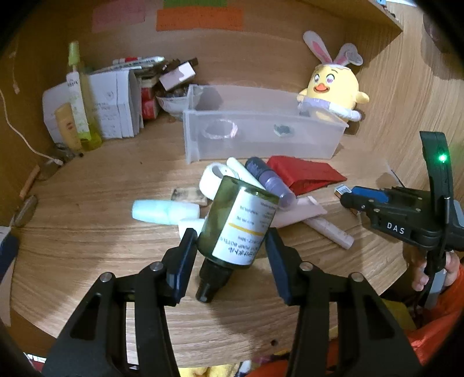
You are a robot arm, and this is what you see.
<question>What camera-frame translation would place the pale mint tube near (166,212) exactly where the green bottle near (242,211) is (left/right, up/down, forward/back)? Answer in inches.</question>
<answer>right by 2.7, up by 0.5 and back by 2.9</answer>
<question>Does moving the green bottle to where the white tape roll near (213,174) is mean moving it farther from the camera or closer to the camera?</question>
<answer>farther</answer>
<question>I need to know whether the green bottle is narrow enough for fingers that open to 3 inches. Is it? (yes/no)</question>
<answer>yes</answer>
